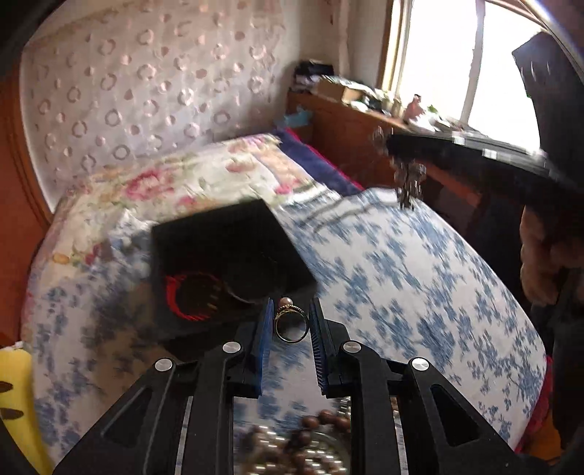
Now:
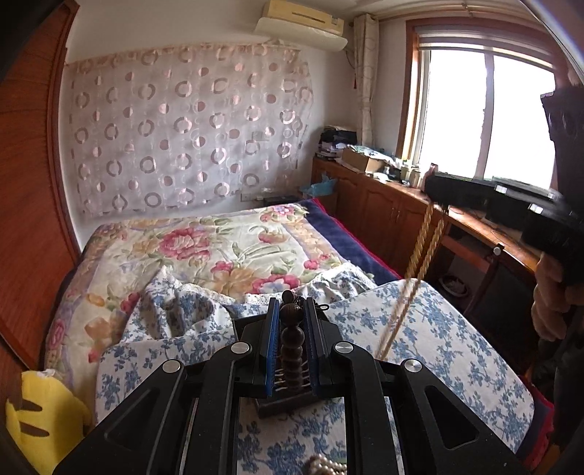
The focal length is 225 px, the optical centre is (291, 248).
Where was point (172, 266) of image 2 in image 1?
[135, 208]
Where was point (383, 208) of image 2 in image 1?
[363, 136]
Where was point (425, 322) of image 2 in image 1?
[414, 236]
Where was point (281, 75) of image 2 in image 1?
[250, 12]
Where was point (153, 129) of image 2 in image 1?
[116, 81]
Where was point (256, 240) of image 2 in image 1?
[223, 171]
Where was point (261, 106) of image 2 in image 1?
[229, 44]
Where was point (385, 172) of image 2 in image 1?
[364, 102]
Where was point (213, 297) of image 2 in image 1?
hidden
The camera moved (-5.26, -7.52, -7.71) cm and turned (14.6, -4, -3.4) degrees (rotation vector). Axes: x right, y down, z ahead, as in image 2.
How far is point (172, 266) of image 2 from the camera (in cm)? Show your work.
Match in image 1: (135, 208)
Lens distortion: too large to triangulate
Depth by eye ≈ 87.1 cm
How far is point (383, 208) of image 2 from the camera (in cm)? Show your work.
Match in image 1: (363, 136)
Lens distortion: too large to triangulate
Depth by eye ≈ 154.0 cm
